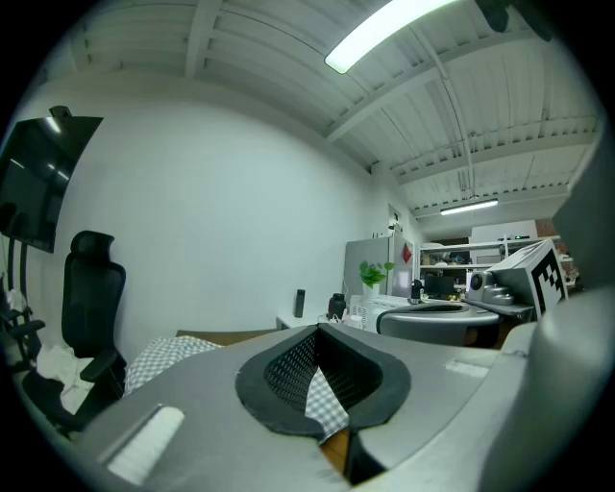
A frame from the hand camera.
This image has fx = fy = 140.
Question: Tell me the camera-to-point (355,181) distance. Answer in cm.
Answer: about 173 centimeters

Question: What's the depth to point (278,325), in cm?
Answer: about 102 centimeters

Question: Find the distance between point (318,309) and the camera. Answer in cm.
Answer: about 129 centimeters

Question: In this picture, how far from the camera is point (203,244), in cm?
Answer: about 80 centimeters

